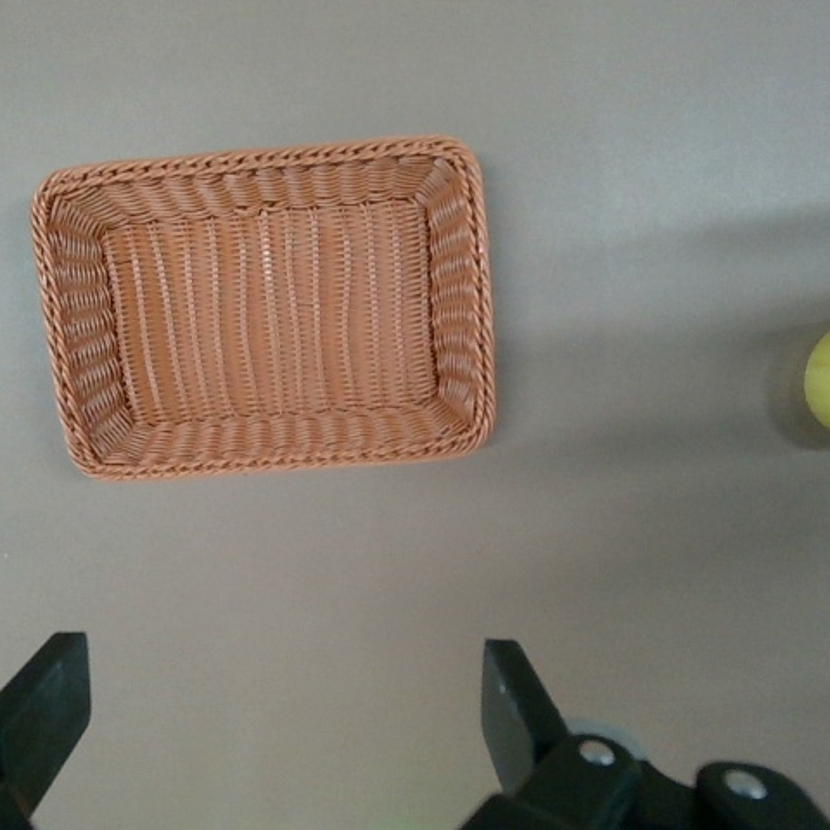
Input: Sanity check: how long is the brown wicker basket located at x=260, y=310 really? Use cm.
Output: 34 centimeters.
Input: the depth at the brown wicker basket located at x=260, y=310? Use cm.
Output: 57 centimeters.
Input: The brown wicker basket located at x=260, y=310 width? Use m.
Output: 0.24 meters.
